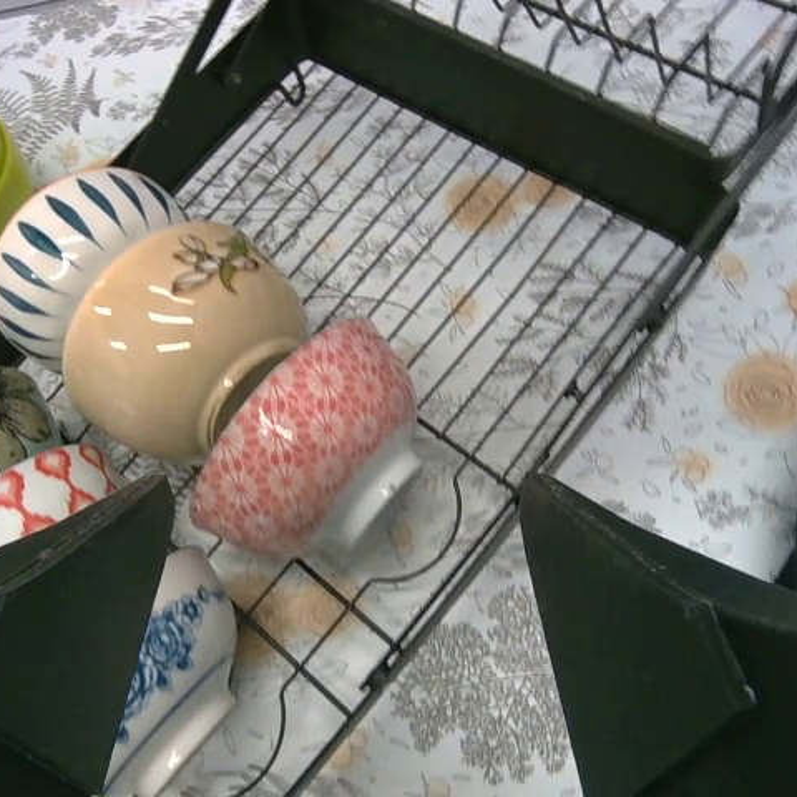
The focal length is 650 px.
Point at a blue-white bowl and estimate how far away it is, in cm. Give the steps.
Location: (82, 220)
Edge pixels: (3, 334), (134, 173)
Size in pixels = √((134 - 3)² + (334 - 173)²) = 208 px
Physical size ≈ 9.8 cm
Depth = focal length × physical size / size in pixels = 650 × 9.8 / 208 = 30.6 cm
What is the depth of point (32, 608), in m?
0.084
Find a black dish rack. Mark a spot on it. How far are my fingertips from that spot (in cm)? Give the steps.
Where the fingertips would meet: pixel (344, 490), depth ≈ 14.9 cm
Black dish rack: pixel (422, 82), depth ≈ 38.0 cm
Forward = object depth - fingertip depth = 38.0 - 14.9 = 23.1 cm
Right of the fingertips ≈ 4.3 cm
Down from the fingertips ≈ -20.9 cm
Distance = √(forward² + right² + down²) = √(23.1² + 4.3² + (-20.9)²) = 31.4 cm
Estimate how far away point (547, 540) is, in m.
0.129
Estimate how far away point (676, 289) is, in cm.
33.6
